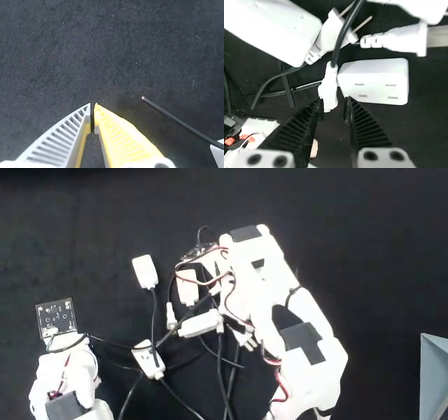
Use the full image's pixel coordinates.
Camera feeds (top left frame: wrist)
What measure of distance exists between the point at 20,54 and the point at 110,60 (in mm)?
82

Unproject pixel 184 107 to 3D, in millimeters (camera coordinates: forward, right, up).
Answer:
(142, 55, -18)

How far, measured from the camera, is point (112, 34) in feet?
0.521

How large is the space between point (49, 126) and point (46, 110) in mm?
13

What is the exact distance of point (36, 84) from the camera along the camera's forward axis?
6.12 inches

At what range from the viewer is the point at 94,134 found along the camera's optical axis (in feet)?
0.470

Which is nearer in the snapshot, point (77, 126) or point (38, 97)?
point (77, 126)

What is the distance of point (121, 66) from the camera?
15.2cm

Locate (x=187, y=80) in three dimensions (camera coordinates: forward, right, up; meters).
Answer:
(0.146, 0.058, 0.003)

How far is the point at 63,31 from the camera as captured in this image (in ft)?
0.535

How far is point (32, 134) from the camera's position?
0.484 ft

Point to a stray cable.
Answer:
[181,123]

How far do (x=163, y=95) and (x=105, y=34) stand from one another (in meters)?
0.070

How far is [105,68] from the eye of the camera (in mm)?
153

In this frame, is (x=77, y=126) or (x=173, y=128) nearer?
(x=77, y=126)

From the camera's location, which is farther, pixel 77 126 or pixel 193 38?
pixel 193 38

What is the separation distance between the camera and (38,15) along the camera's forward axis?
168mm
